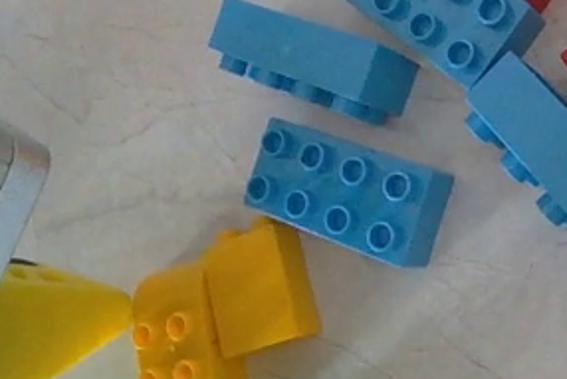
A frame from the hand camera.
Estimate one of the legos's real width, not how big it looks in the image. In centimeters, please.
about 3.0 centimetres

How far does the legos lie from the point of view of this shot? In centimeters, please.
about 24.6 centimetres

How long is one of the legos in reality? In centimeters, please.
about 6.5 centimetres

